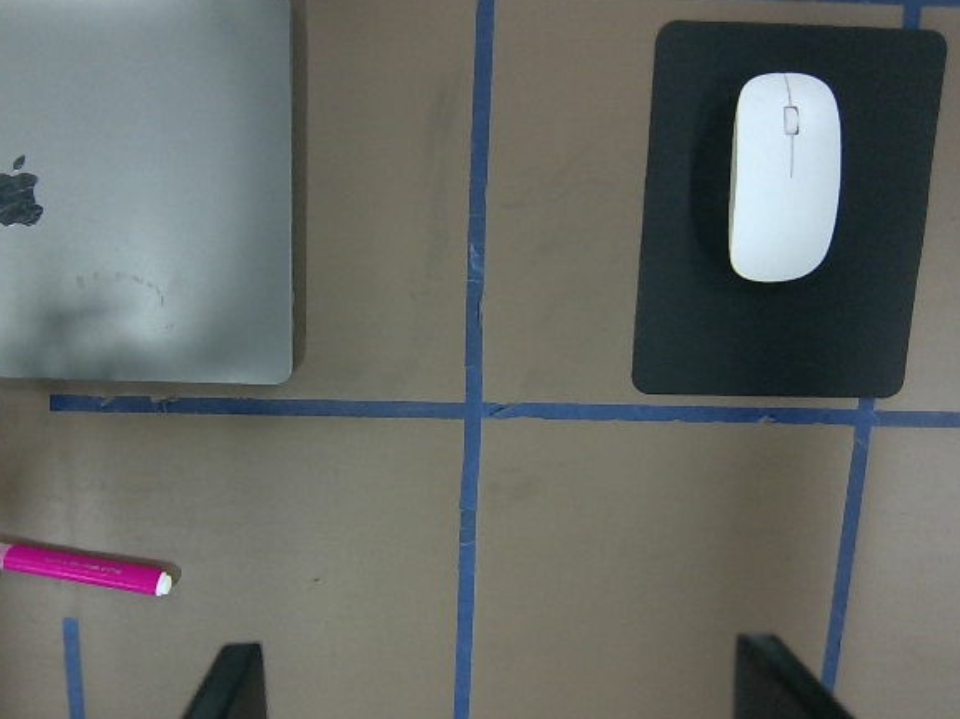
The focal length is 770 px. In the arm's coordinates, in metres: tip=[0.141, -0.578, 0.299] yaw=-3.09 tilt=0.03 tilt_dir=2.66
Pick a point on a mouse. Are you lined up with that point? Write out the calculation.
Mouse: pixel (787, 120)
Spot straight below the gripper: (449, 419)
Gap right in the image: about 0.181 m
Gap up in the image: about 0.160 m
Image right, in the arm's axes = (cos(yaw), sin(yaw)) = (cos(-3.09), sin(-3.09)) = (-0.999, -0.052)
Image up, in the arm's axes = (-sin(yaw), cos(yaw)) = (0.052, -0.999)
Move = gap right * image right + gap up * image up = 0.181 * (-0.999, -0.052) + 0.160 * (0.052, -0.999) = (-0.172, -0.169) m
Goal = tip + move = (0.141, -0.578) + (-0.172, -0.169) = (-0.031, -0.747) m
Length of the move = sqrt((-0.172)^2 + (-0.169)^2) = 0.241 m
Lined up (within 0.02 m)? 0.241 >= 0.02, so no
